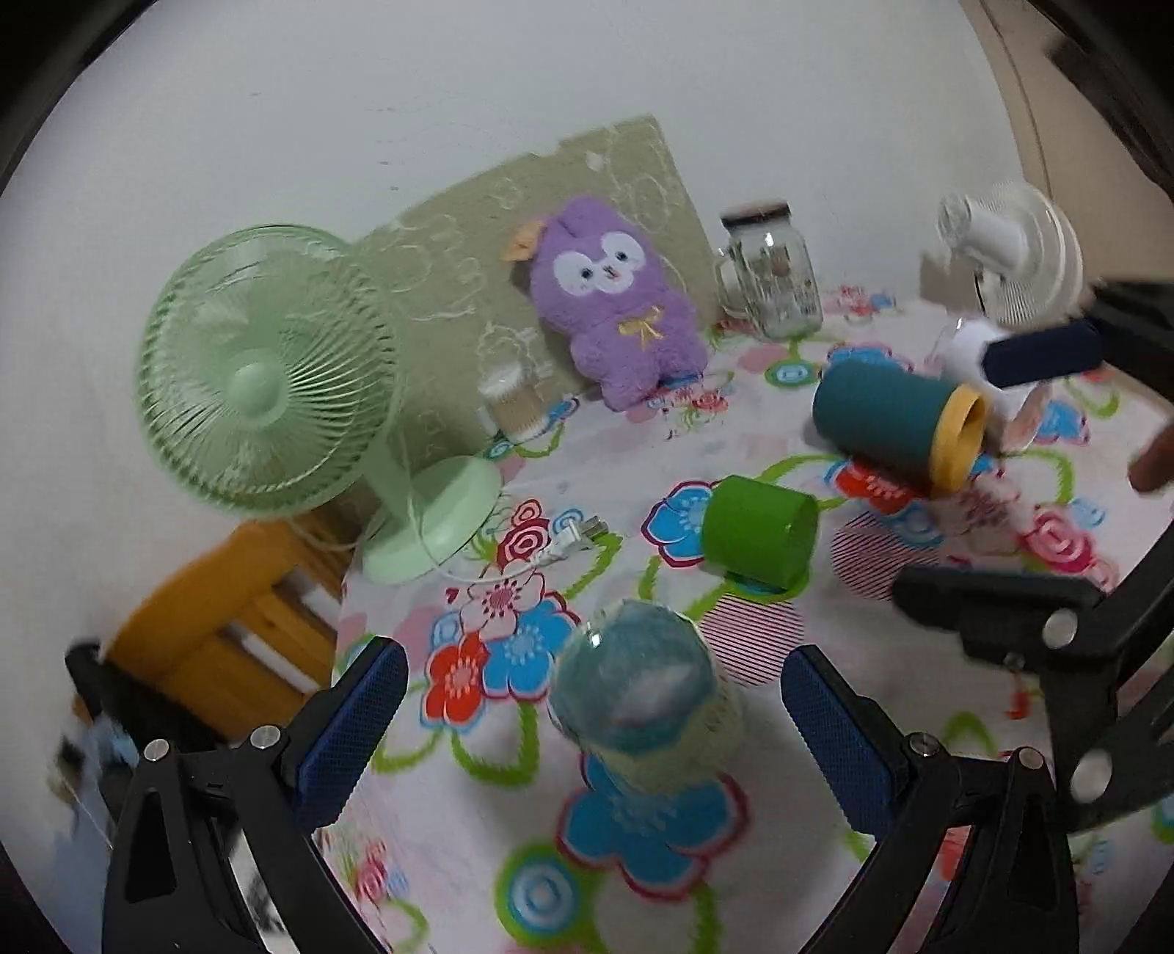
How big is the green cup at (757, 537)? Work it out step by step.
Actual size: about 4.8 cm
Edge pixels: (746, 577), (772, 484)
Size in pixels = sqrt((772 - 746)^2 + (577 - 484)^2) = 97 px
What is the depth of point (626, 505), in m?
0.325
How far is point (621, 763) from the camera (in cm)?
13.5
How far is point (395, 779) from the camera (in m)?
0.223
